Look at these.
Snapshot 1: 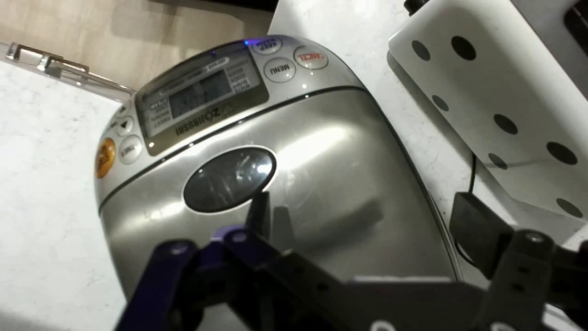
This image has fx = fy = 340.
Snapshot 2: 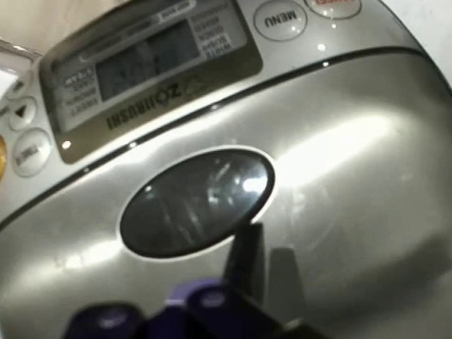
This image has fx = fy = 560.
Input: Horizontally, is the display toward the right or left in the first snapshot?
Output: Left
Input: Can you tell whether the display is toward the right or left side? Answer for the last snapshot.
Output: Left
